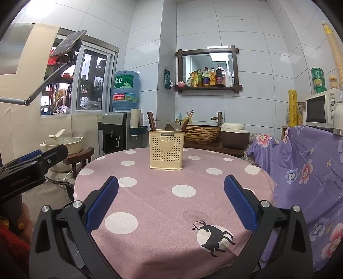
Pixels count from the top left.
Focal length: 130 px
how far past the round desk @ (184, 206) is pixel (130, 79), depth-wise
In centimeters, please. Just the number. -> 81.0
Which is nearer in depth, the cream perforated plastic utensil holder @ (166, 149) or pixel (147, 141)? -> cream perforated plastic utensil holder @ (166, 149)
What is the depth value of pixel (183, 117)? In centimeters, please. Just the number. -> 154.0
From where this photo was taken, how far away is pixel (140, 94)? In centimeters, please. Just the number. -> 128.4
